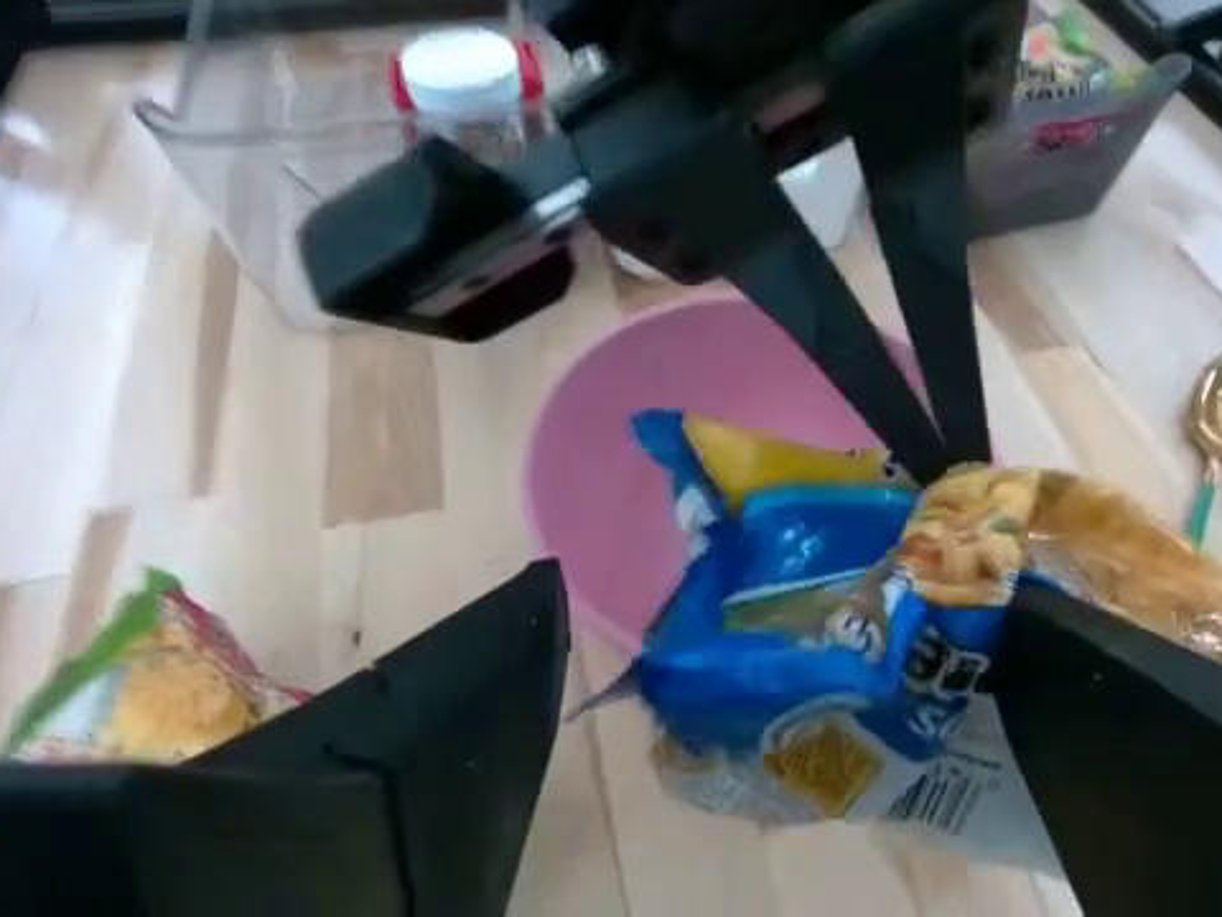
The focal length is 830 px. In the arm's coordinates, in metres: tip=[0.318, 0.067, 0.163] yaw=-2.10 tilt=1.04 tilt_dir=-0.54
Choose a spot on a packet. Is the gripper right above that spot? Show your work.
Packet: at (161, 689)
Going straight down, the gripper lands at: (724, 900)
Offset right in the picture ≈ -0.160 m
Offset up in the picture ≈ 0.042 m
Picture right, in the arm's axes = (cos(yaw), sin(yaw)) = (cos(-2.10), sin(-2.10)) = (-0.505, -0.863)
Picture up, in the arm's axes = (-sin(yaw), cos(yaw)) = (0.863, -0.505)
Move = offset right * picture right + offset up * picture up = -0.160 * (-0.505, -0.863) + 0.042 * (0.863, -0.505) = (0.117, 0.117) m
New position = tip + move = (0.318, 0.067) + (0.117, 0.117) = (0.435, 0.184) m
Length of the move = sqrt(0.117^2 + 0.117^2) = 0.165 m
Lined up (within 0.02 m)? 0.165 >= 0.02, so no
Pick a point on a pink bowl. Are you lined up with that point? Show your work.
Pink bowl: at (698, 357)
Going straight down, the gripper lands at: (724, 900)
Offset right in the picture ≈ -0.010 m
Offset up in the picture ≈ 0.164 m
Picture right, in the arm's axes = (cos(yaw), sin(yaw)) = (cos(-2.10), sin(-2.10)) = (-0.505, -0.863)
Picture up, in the arm's axes = (-sin(yaw), cos(yaw)) = (0.863, -0.505)
Move = offset right * picture right + offset up * picture up = -0.010 * (-0.505, -0.863) + 0.164 * (0.863, -0.505) = (0.147, -0.074) m
New position = tip + move = (0.318, 0.067) + (0.147, -0.074) = (0.465, -0.007) m
Length of the move = sqrt(0.147^2 + (-0.074)^2) = 0.165 m
Lined up (within 0.02 m)? 0.165 >= 0.02, so no
